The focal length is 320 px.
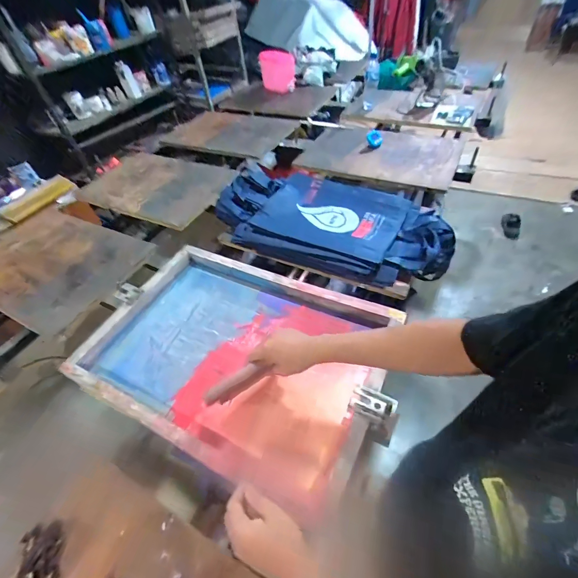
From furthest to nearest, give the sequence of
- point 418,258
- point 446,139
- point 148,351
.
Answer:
1. point 446,139
2. point 418,258
3. point 148,351

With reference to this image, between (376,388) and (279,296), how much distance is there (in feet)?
1.072

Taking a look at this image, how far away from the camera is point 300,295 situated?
79.7cm

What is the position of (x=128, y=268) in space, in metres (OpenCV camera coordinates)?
(-0.539, -0.069, 1.069)

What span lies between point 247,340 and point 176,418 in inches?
8.72

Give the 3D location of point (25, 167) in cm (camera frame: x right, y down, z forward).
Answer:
(-169.7, -78.2, 204.3)

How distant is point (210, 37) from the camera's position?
7.457 ft

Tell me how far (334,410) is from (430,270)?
467mm

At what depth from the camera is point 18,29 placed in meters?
1.827

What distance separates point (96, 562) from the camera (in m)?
0.523

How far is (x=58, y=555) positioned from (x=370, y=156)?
1.482 metres

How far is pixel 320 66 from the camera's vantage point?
215.9cm

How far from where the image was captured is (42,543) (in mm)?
514

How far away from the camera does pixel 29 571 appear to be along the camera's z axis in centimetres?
48.9

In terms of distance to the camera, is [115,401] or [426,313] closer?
[115,401]

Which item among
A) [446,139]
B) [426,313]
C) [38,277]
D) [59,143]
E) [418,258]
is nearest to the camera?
[418,258]

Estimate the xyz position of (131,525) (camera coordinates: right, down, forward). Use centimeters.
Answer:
(-27.3, 40.9, 55.0)

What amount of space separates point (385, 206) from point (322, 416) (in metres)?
0.637

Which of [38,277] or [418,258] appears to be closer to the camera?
[418,258]

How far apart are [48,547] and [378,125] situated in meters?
1.853

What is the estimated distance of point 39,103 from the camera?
200.8 centimetres

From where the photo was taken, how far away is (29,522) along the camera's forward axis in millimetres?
553

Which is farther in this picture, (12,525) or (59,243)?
(59,243)
